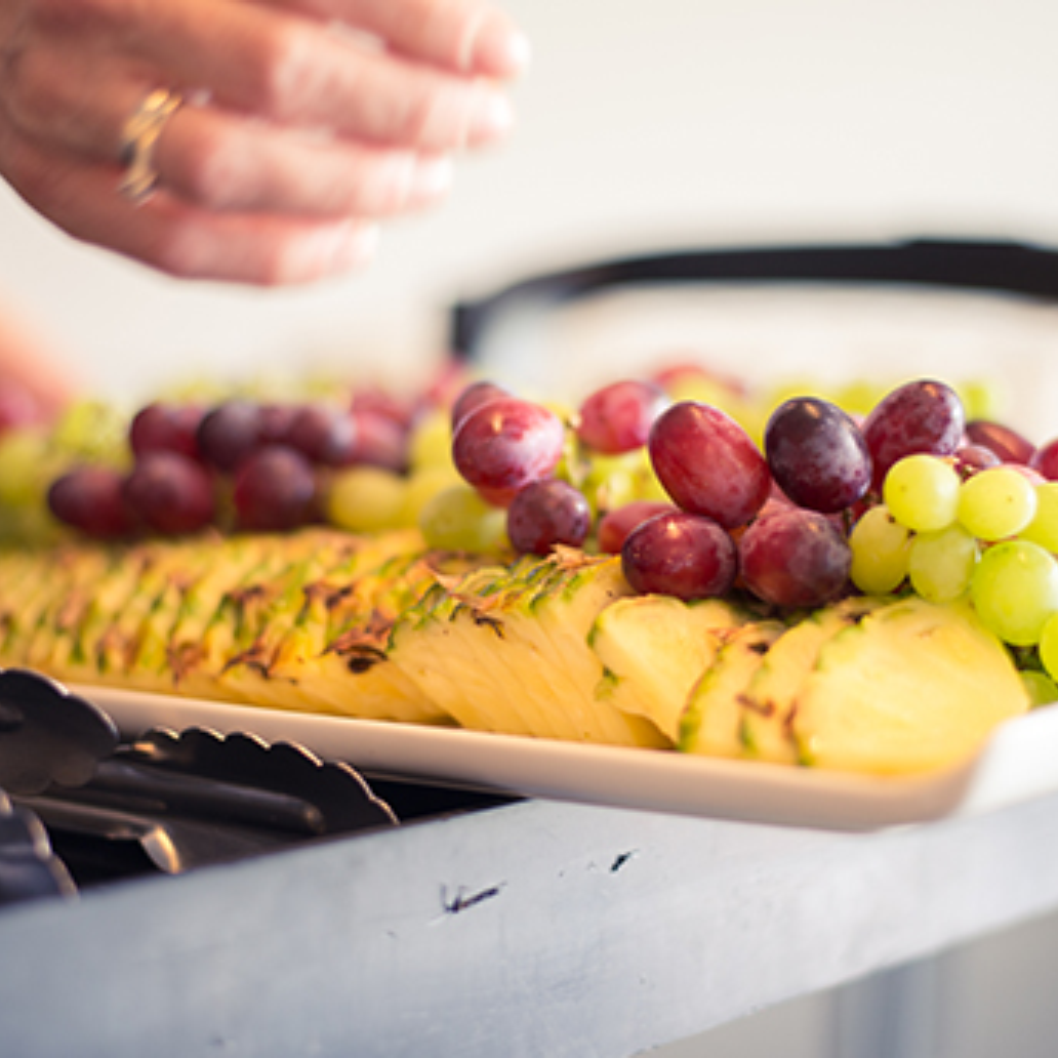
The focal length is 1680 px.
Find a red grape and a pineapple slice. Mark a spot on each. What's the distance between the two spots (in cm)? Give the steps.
Red grape: pixel (708, 462), depth ≈ 29.9 cm
Pineapple slice: pixel (521, 650), depth ≈ 30.1 cm
Difference in the image plane ≈ 4.7 cm
Depth difference = 30.1 - 29.9 = 0.2 cm
Distance = √(difference in the image plane² + depth difference²) = √(4.7² + 0.2²) = 4.7 cm
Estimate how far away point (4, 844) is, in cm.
23.4
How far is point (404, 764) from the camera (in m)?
0.294
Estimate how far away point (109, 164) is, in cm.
35.6
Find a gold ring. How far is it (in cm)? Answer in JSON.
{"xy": [146, 143], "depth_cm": 34.9}
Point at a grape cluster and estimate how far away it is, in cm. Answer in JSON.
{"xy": [838, 512], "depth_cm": 30.1}
